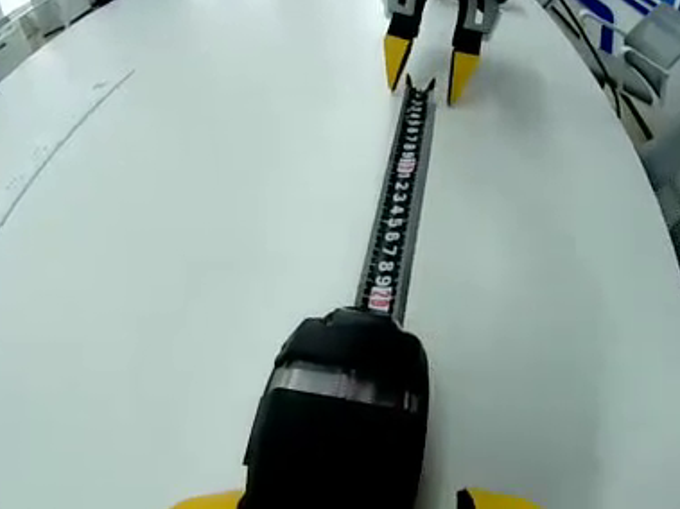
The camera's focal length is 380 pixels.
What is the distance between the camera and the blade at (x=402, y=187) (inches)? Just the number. 9.7
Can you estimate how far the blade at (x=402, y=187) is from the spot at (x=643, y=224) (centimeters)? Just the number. 20.9
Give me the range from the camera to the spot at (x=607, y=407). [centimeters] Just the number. 16.5
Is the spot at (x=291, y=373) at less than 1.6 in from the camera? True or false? false
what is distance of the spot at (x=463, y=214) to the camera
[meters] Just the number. 0.241
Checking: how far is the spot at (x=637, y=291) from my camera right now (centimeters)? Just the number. 20.7
